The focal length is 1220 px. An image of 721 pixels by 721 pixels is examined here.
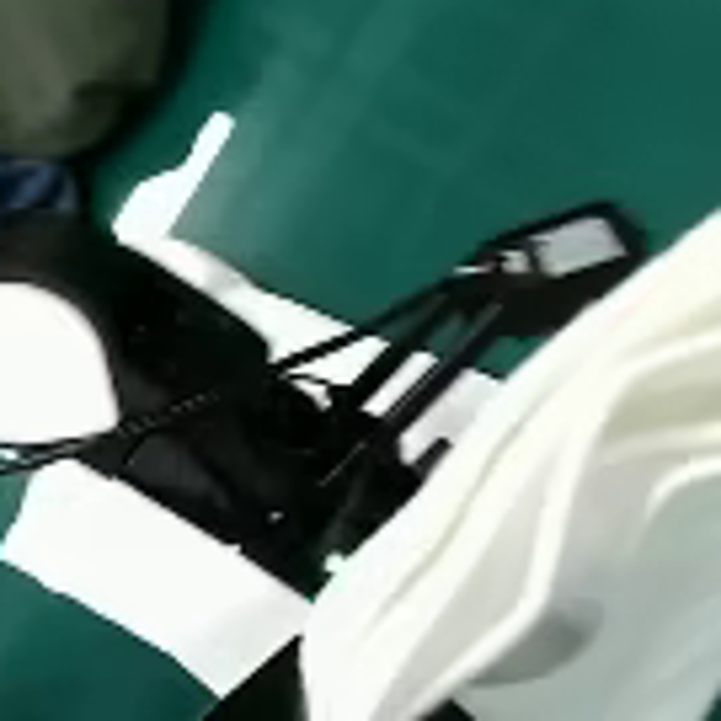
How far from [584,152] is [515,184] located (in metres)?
0.032

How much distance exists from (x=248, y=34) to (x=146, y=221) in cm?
10.9

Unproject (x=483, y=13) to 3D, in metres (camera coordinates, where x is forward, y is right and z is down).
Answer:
(0.576, 0.054, -0.155)

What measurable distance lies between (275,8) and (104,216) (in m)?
0.142

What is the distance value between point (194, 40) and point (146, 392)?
35.6cm

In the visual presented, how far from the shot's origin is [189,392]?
0.374 metres

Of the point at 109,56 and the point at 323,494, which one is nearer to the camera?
the point at 323,494

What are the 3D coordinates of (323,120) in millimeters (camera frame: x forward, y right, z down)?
(611, -19, -116)

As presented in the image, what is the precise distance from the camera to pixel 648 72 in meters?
0.520

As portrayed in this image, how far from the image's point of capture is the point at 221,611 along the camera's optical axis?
1.810 ft

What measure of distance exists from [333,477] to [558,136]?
0.222 meters

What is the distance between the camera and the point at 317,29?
2.064 feet

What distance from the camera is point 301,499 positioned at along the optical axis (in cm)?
37.6

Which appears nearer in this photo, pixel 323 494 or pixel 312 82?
pixel 323 494

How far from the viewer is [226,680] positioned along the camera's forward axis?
0.539 meters

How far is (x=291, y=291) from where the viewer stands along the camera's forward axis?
1.938 feet

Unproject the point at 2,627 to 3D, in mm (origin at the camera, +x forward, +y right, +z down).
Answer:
(632, -191, 142)

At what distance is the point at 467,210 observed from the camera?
55.0 cm

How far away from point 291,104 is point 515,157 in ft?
0.445

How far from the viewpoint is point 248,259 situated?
612mm

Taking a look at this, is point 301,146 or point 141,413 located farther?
point 301,146
